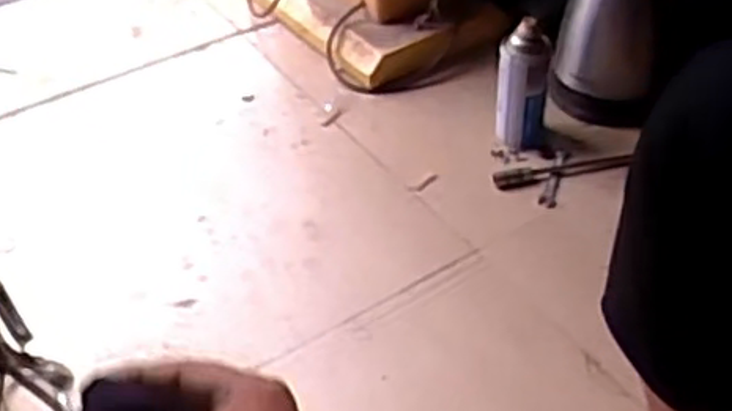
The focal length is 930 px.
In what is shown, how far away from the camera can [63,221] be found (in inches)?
46.18

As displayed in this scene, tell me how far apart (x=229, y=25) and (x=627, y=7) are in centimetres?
62.1

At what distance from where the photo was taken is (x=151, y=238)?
1138 mm

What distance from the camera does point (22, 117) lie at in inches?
52.92

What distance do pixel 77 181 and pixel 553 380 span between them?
2.159 feet

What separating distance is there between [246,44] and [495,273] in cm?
58.8

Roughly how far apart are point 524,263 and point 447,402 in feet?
0.71

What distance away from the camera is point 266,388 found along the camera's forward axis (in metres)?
0.49

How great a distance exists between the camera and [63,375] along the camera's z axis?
86.9 cm

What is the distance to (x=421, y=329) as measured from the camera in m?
1.01

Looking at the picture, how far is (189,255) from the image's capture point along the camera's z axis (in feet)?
3.67

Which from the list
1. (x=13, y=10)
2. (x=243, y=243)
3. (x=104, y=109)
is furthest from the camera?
(x=13, y=10)

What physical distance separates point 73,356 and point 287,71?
22.17 inches

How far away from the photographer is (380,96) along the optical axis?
1334mm

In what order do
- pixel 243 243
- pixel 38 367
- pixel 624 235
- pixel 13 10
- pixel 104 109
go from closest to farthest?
pixel 624 235 < pixel 38 367 < pixel 243 243 < pixel 104 109 < pixel 13 10

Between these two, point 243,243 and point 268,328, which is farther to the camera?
point 243,243

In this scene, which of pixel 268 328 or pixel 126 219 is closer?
pixel 268 328

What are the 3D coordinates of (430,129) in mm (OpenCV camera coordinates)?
(90, -105, 1295)

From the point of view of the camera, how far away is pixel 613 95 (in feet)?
4.14

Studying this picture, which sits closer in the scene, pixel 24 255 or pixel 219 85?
pixel 24 255

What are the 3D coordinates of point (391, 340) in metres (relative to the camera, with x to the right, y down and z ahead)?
(0.027, 0.146, 0.999)

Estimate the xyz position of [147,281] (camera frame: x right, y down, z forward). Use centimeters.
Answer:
(-24.8, 8.7, 109.5)

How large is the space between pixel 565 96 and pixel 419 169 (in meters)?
0.25
